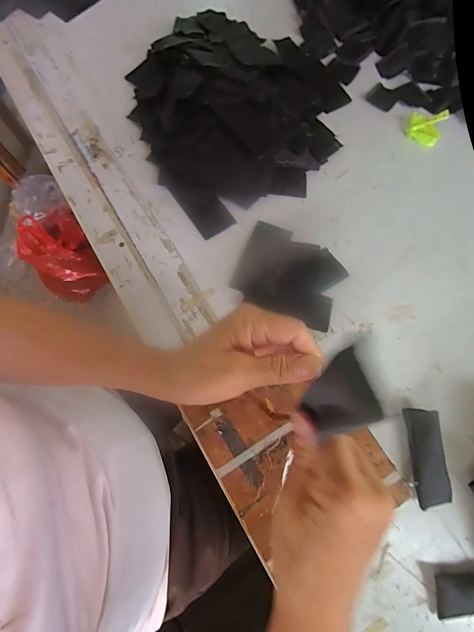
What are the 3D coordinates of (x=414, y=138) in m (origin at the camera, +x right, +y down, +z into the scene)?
(0.293, -0.293, 0.480)

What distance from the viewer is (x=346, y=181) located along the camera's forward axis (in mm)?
461

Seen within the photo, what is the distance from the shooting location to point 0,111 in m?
1.272

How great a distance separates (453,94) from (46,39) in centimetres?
72.5

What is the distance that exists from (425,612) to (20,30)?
1.021m

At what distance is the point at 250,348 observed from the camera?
191mm

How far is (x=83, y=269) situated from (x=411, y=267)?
3.175ft

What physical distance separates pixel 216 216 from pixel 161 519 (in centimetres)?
39.2

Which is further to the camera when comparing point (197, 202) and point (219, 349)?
point (197, 202)

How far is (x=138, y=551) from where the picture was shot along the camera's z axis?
0.280m

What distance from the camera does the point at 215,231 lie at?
426mm

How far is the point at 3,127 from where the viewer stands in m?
1.332

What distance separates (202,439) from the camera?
0.338 m

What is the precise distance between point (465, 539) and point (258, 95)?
633mm

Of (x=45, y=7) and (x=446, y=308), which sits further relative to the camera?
(x=45, y=7)

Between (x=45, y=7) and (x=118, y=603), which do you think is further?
(x=45, y=7)

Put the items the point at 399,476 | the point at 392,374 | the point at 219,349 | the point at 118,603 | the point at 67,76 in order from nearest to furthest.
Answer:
the point at 219,349 → the point at 118,603 → the point at 399,476 → the point at 392,374 → the point at 67,76

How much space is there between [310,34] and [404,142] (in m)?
0.280

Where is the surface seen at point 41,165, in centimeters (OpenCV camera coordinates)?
(-92.7, -71.4, 138.1)

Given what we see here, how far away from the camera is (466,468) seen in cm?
35.0

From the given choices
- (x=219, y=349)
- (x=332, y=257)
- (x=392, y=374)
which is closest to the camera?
(x=219, y=349)

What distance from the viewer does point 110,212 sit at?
1.405 feet

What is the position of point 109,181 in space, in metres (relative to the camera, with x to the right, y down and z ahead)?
(-0.193, -0.203, 0.441)
